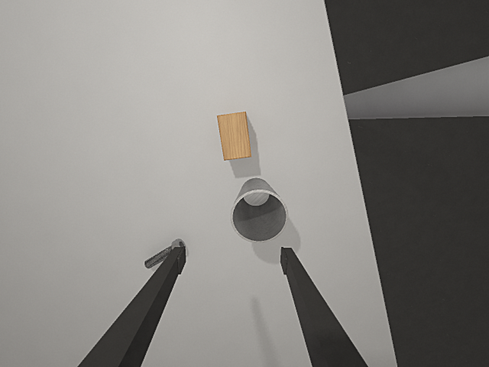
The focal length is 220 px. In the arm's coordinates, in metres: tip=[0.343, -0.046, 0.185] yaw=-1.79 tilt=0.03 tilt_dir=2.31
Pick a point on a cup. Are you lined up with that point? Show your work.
Cup: at (258, 212)
Spot straight below the gripper: (238, 200)
Gap right in the picture ≈ 0.029 m
Gap up in the picture ≈ -0.041 m
Picture right, in the arm's axes = (cos(yaw), sin(yaw)) = (cos(-1.79), sin(-1.79)) = (-0.217, -0.976)
Picture up, in the arm's axes = (-sin(yaw), cos(yaw)) = (0.976, -0.217)
Move = gap right * picture right + gap up * picture up = 0.029 * (-0.217, -0.976) + (-0.041) * (0.976, -0.217) = (-0.046, -0.019) m
New position = tip + move = (0.343, -0.046) + (-0.046, -0.019) = (0.297, -0.065) m
Length of the move = sqrt((-0.046)^2 + (-0.019)^2) = 0.050 m
Lined up (within 0.02 m)? 0.050 >= 0.02, so no
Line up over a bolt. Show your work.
Bolt: at (163, 254)
Spot straight below the gripper: (238, 200)
Gap right in the picture ≈ -0.127 m
Gap up in the picture ≈ -0.121 m
Picture right, in the arm's axes = (cos(yaw), sin(yaw)) = (cos(-1.79), sin(-1.79)) = (-0.217, -0.976)
Picture up, in the arm's axes = (-sin(yaw), cos(yaw)) = (0.976, -0.217)
Move = gap right * picture right + gap up * picture up = -0.127 * (-0.217, -0.976) + (-0.121) * (0.976, -0.217) = (-0.091, 0.150) m
New position = tip + move = (0.343, -0.046) + (-0.091, 0.150) = (0.252, 0.104) m
Length of the move = sqrt((-0.091)^2 + 0.150^2) = 0.175 m
Lined up to begin with (within 0.02 m)? 0.175 >= 0.02, so no
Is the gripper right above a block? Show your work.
Block: at (234, 135)
Spot straight below the gripper: (238, 200)
Gap right in the picture ≈ -0.007 m
Gap up in the picture ≈ 0.075 m
Picture right, in the arm's axes = (cos(yaw), sin(yaw)) = (cos(-1.79), sin(-1.79)) = (-0.217, -0.976)
Picture up, in the arm's axes = (-sin(yaw), cos(yaw)) = (0.976, -0.217)
Move = gap right * picture right + gap up * picture up = -0.007 * (-0.217, -0.976) + 0.075 * (0.976, -0.217) = (0.075, -0.009) m
New position = tip + move = (0.343, -0.046) + (0.075, -0.009) = (0.418, -0.055) m
Length of the move = sqrt(0.075^2 + (-0.009)^2) = 0.076 m
Lined up (within 0.02 m)? 0.076 >= 0.02, so no
